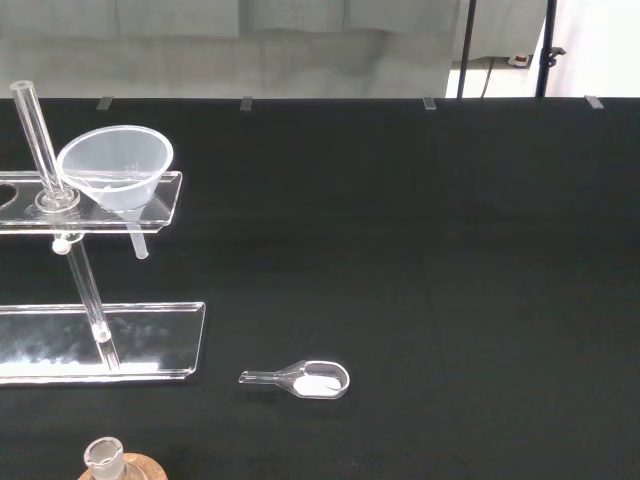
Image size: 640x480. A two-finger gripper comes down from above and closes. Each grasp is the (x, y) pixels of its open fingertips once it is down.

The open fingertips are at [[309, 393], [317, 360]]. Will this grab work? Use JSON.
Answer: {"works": true}

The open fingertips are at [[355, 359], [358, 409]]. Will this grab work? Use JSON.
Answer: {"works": false, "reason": "slips"}

